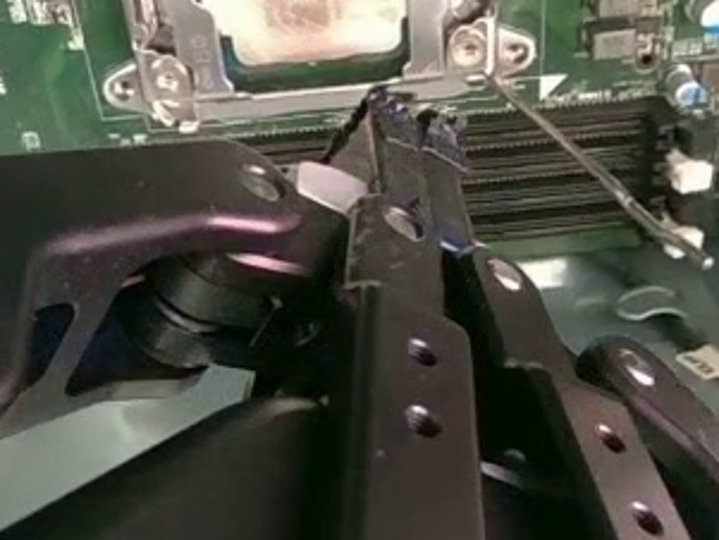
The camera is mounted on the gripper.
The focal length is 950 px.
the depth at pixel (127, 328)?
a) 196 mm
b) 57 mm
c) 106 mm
c
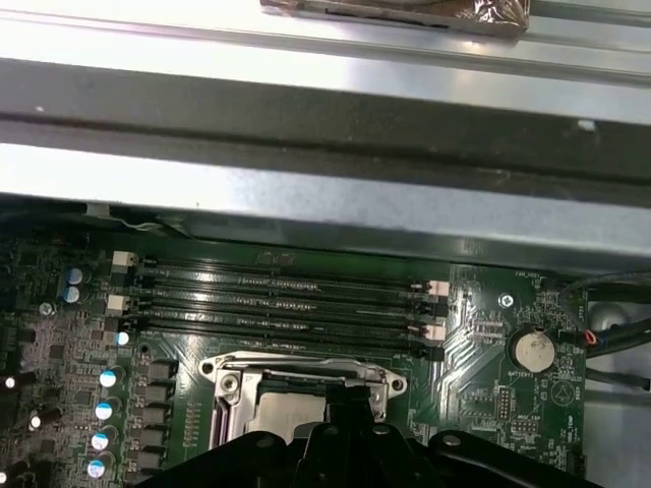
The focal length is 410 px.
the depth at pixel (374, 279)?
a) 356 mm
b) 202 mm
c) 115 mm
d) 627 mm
b
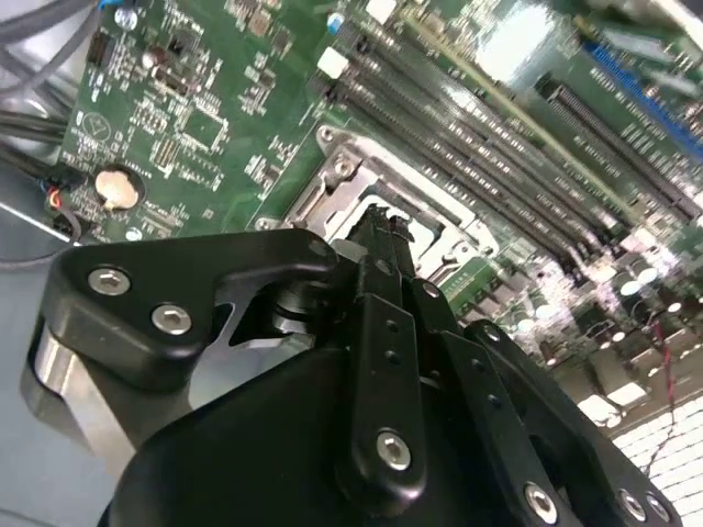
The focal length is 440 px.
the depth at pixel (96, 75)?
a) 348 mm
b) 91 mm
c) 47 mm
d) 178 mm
d
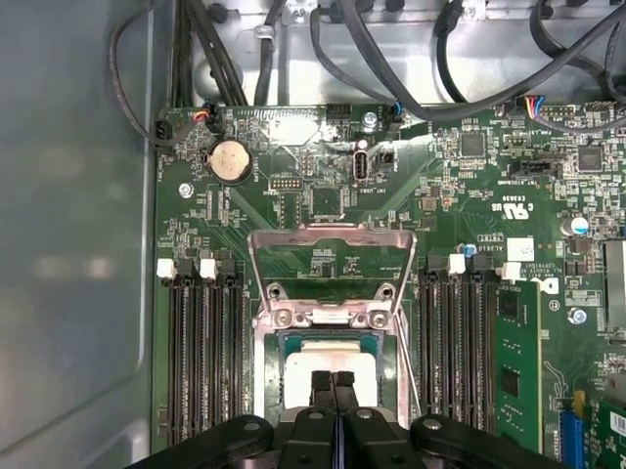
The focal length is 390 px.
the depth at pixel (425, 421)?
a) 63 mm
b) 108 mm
b
